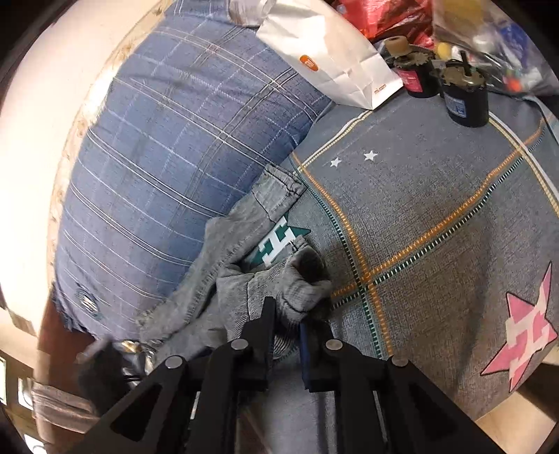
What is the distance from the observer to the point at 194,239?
444 mm

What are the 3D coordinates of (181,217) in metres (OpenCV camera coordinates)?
(-0.210, -0.057, 0.411)

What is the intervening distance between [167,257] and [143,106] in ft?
1.123

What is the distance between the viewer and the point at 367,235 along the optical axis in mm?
197

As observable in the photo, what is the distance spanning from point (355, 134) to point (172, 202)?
0.359 meters

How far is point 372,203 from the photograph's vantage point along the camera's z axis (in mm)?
205

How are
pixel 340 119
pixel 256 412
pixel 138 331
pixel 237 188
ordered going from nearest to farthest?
pixel 256 412 < pixel 340 119 < pixel 237 188 < pixel 138 331

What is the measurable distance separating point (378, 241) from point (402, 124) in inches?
6.33

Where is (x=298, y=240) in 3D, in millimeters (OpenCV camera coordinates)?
(19, -6, 256)

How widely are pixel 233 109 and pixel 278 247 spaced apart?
264 millimetres

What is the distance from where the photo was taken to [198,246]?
1.502 ft

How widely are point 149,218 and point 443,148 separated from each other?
519mm

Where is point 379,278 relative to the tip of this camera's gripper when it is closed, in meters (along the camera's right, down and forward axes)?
(0.083, -0.007, 0.044)

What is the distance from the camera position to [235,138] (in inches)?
13.81

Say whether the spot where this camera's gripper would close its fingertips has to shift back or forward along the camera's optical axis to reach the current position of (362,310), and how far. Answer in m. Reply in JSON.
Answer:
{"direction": "forward", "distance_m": 0.044}

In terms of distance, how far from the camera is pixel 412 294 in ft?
0.487

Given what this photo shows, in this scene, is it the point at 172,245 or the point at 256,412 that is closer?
the point at 256,412

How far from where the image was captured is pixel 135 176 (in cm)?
35.3

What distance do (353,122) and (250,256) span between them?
0.256 metres

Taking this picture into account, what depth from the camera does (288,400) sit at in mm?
184

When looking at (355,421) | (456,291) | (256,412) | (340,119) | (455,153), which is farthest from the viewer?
(340,119)

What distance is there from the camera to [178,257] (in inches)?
18.09

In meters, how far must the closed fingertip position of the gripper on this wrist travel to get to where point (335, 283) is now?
0.088

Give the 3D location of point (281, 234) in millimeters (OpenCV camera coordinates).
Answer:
(-1, -13, 283)

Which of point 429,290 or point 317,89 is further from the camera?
point 317,89

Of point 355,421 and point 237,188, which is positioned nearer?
point 355,421

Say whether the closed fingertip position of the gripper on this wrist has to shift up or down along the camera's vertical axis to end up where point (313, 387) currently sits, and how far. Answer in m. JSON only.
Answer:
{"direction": "down", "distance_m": 0.019}
